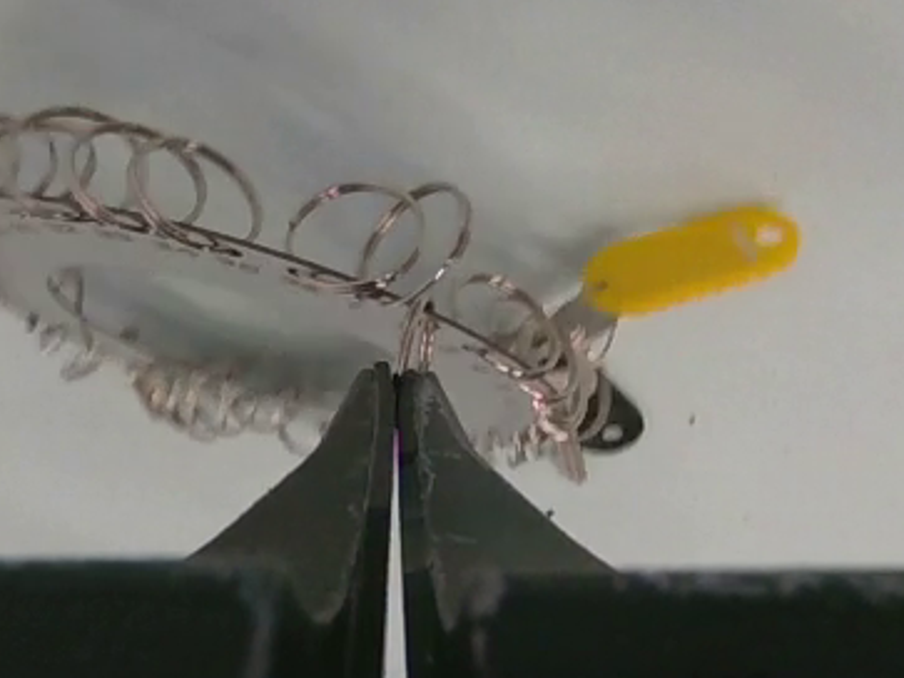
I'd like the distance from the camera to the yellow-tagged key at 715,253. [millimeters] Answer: Around 224mm.
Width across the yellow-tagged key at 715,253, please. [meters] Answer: Around 0.017m.
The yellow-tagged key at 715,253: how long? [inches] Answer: Around 2.0in.
